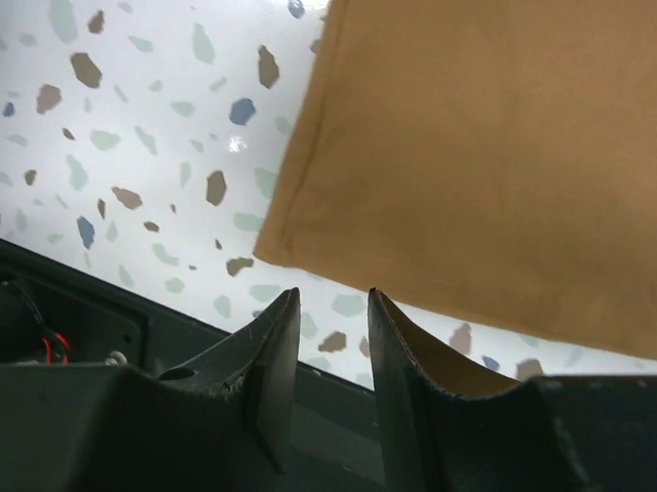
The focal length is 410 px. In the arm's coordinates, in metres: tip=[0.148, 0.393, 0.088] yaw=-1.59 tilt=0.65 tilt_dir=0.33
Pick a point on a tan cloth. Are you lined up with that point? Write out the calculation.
Tan cloth: at (468, 173)
Where the gripper would land if it went straight down: (368, 249)
Gap right in the image ~ 0.048 m
Gap up in the image ~ 0.042 m
Image right, in the arm's axes = (cos(yaw), sin(yaw)) = (cos(-1.59), sin(-1.59)) = (-0.019, -1.000)
Image up, in the arm's axes = (-sin(yaw), cos(yaw)) = (1.000, -0.019)
Move = gap right * image right + gap up * image up = 0.048 * (-0.019, -1.000) + 0.042 * (1.000, -0.019) = (0.041, -0.049) m
New position = tip + move = (0.148, 0.393) + (0.041, -0.049) = (0.189, 0.344) m
Distance to move = sqrt(0.041**2 + (-0.049)**2) = 0.064 m
Lined up (within 0.02 m)? 0.064 >= 0.02, so no
